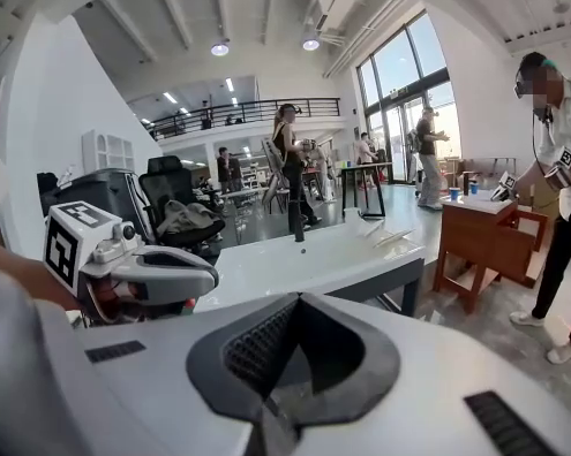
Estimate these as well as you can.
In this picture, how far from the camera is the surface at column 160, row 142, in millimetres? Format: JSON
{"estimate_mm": 5301}
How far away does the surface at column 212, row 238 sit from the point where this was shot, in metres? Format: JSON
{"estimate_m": 2.491}
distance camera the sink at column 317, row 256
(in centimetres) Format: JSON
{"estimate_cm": 60.7}
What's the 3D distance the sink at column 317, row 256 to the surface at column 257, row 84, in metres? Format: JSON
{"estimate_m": 7.163}
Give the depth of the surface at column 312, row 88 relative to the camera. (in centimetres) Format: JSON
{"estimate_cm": 549.4}
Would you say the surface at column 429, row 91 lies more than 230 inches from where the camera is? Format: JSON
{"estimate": false}
